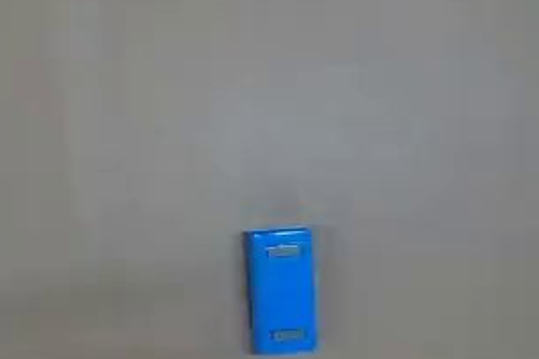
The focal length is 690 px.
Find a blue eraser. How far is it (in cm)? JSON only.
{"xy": [280, 256], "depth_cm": 58.6}
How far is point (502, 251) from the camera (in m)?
0.625
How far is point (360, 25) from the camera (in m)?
0.600
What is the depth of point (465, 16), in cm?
60.4
